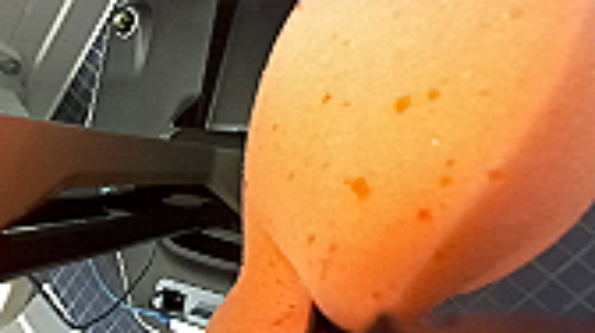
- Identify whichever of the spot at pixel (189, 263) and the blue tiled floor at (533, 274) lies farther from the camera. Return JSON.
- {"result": "blue tiled floor at (533, 274)"}
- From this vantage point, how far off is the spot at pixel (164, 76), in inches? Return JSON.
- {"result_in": 20.0}
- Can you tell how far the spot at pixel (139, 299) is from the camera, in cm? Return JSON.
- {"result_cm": 46.9}
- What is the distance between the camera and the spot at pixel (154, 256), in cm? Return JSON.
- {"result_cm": 46.7}
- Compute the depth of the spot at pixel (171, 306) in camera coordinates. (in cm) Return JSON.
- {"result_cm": 44.5}
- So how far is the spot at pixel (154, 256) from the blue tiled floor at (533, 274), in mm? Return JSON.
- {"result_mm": 658}
